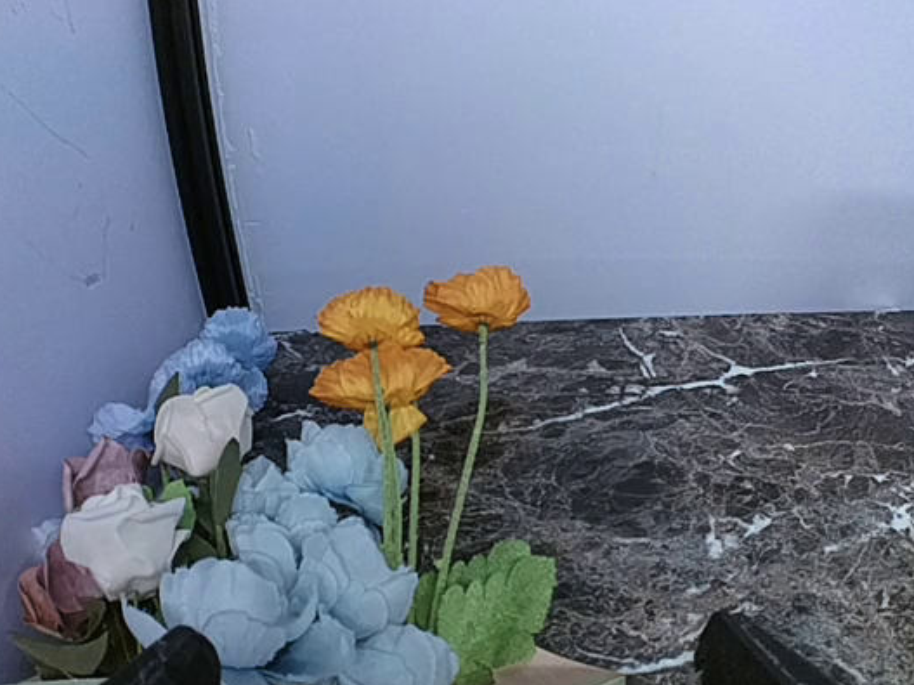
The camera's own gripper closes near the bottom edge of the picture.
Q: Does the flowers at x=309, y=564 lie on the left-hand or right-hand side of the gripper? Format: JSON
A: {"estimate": "left"}
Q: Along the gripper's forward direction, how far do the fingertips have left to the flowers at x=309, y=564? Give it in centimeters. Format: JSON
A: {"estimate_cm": 8.0}
